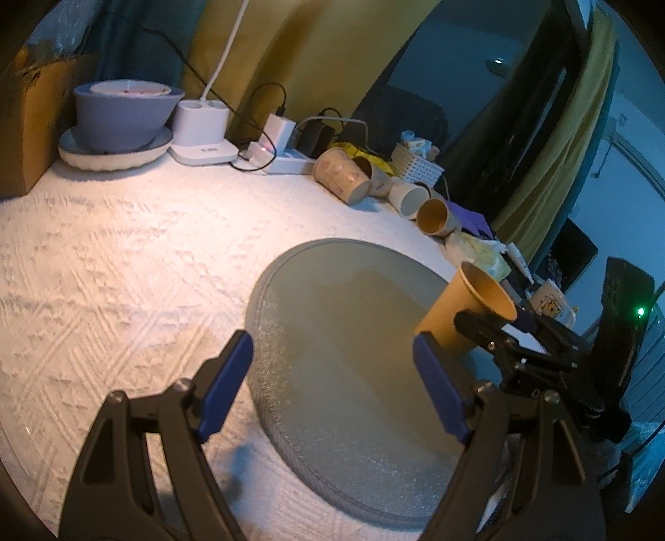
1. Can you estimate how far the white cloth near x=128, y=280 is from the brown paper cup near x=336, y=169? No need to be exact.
33 cm.
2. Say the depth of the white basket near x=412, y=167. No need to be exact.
50 cm.
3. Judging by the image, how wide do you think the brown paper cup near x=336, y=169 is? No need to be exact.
6 cm.
